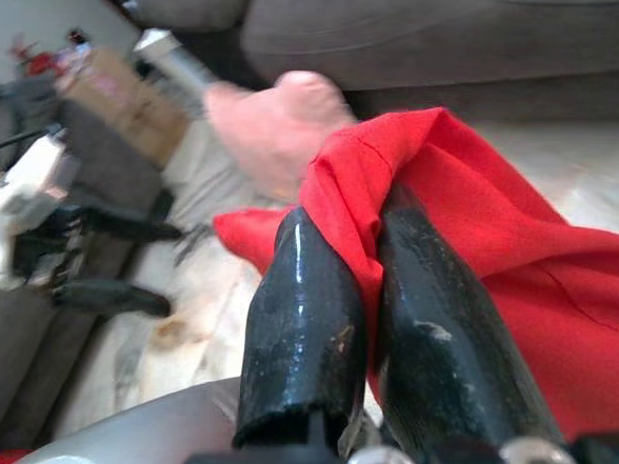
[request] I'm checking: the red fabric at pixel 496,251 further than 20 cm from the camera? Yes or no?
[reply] no
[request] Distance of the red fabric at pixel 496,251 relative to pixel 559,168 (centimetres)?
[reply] ~89.4 cm
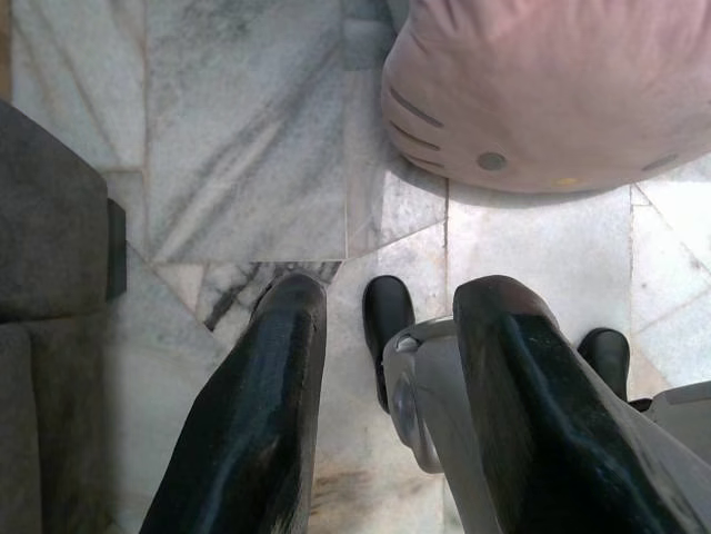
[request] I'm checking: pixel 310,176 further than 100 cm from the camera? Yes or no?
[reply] no
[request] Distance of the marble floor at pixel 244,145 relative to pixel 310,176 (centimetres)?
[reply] ~10.5 cm
